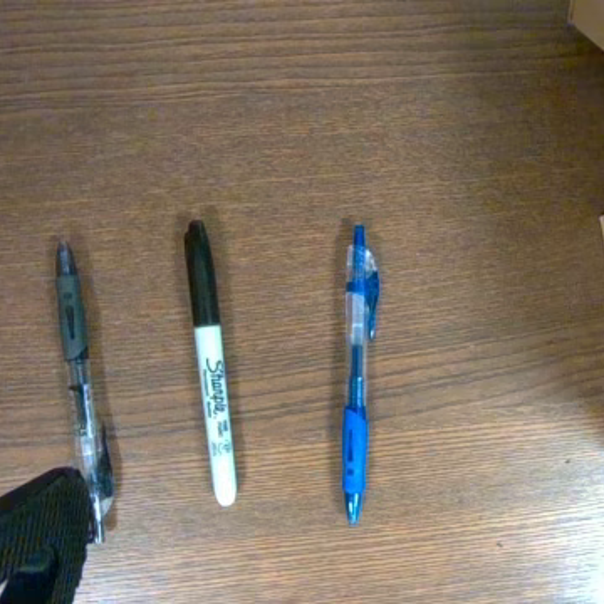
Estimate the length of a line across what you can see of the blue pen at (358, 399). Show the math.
Actual span ≈ 14.5 cm
Endpoints: (356, 524), (363, 227)
Apparent span = √((363 - 356)² + (524 - 227)²) = 297 px
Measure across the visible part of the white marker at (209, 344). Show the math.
Actual span ≈ 13.8 cm
Endpoints: (195, 220), (227, 505)
Apparent span = √((227 - 195)² + (505 - 220)²) = 287 px
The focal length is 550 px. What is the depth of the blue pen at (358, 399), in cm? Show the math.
Depth = focal length · actual span / apparent span = 550 · 14.5 / 297 = 26.9 cm
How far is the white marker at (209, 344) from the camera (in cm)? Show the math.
Depth = focal length · actual span / apparent span = 550 · 13.8 / 287 = 26.4 cm
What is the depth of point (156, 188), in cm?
26.8
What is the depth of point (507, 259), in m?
0.276
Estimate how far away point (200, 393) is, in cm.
26.7
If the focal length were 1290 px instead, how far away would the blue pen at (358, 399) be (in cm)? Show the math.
Depth = focal length · actual span / apparent span = 1290 · 14.5 / 297 = 63.0 cm
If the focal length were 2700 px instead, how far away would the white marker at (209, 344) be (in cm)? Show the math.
Depth = focal length · actual span / apparent span = 2700 · 13.8 / 287 = 129.8 cm
